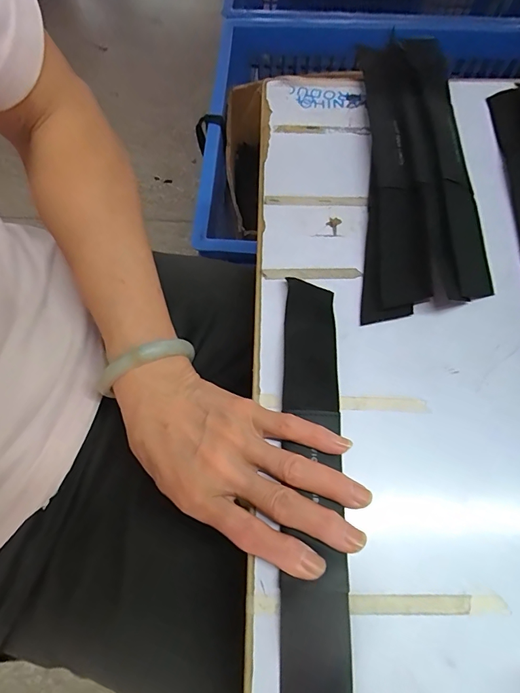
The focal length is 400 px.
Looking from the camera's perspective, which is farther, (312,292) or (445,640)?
(312,292)

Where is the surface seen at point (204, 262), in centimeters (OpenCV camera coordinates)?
(-5.9, -8.8, 42.3)

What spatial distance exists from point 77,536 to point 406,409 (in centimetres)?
25.1

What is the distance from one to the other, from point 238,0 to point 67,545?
3.666ft

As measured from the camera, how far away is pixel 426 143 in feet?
1.062

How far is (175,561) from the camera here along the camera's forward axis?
0.952 feet

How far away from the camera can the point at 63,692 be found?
0.821 m

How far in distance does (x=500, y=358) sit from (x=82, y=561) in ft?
1.084

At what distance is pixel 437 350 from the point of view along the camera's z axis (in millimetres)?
291

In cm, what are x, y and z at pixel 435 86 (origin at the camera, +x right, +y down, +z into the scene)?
(15.4, -22.8, 35.6)

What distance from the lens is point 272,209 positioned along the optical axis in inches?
13.62

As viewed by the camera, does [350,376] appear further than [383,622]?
Yes

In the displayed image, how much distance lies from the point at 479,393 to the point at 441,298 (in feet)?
0.239

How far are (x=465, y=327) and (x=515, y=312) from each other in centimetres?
4.2

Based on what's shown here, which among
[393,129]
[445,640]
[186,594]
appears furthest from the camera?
[393,129]

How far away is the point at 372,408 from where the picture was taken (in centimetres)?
27.6

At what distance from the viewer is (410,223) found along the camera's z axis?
0.312m

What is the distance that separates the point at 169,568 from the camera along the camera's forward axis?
0.943ft

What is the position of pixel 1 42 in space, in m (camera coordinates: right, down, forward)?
(-0.132, -0.155, 0.206)

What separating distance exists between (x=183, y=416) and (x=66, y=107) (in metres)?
0.207

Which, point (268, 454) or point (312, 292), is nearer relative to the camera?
point (268, 454)

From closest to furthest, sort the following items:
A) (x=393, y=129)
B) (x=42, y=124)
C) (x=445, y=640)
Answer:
(x=445, y=640)
(x=42, y=124)
(x=393, y=129)

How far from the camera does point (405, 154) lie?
329 millimetres
